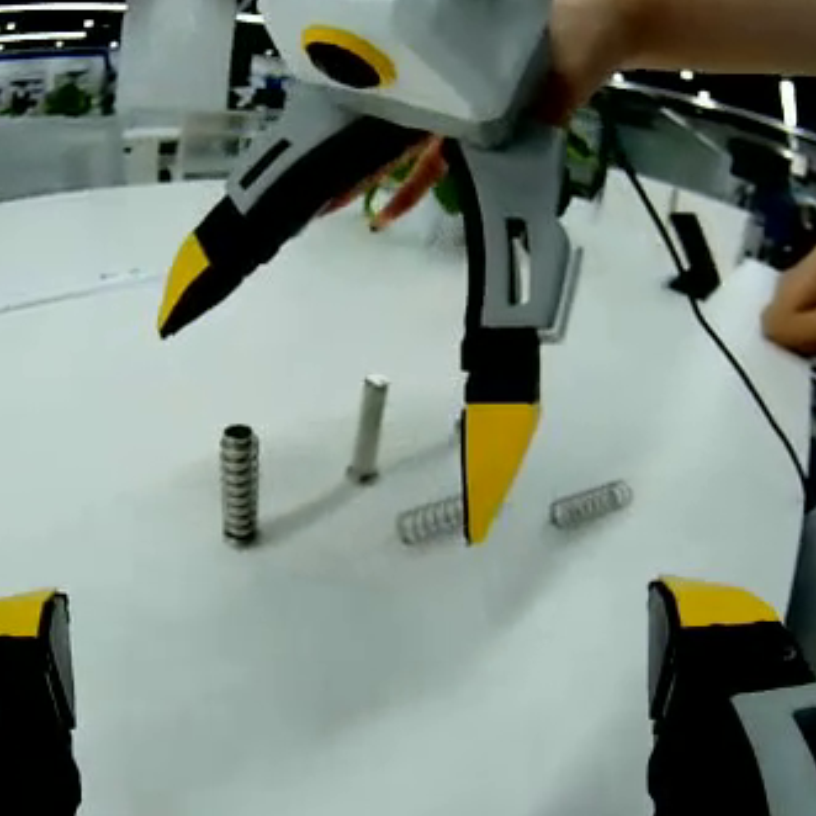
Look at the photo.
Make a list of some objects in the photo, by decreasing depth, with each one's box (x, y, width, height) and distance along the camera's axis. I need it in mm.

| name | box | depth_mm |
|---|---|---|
| black monitor | [727, 138, 64, 49] | 3856 |
| green plant | [42, 76, 49, 42] | 2522 |
| black phone | [668, 212, 52, 86] | 753 |
| silver metal bolt | [348, 375, 42, 108] | 261 |
| metal spring | [550, 481, 84, 49] | 251 |
| metal spring | [397, 496, 66, 49] | 240 |
| metal spring | [219, 424, 40, 123] | 195 |

